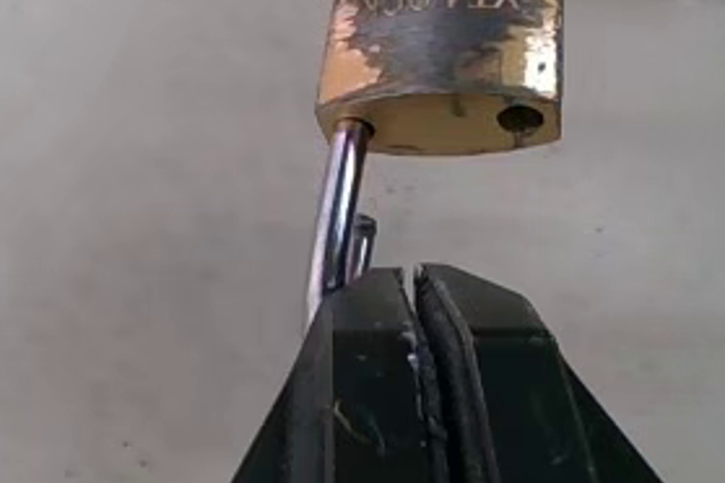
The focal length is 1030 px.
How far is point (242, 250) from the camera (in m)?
0.20
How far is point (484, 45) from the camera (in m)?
0.10
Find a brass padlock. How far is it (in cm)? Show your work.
Location: (440, 71)
Endpoints: (328, 35), (562, 35)
Size in the image = 562 − 328 = 234 px
Actual size ≈ 2.4 cm
Depth = focal length × actual size / size in the image = 1030 × 2.4 / 234 = 10.6 cm
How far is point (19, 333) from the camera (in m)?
0.19
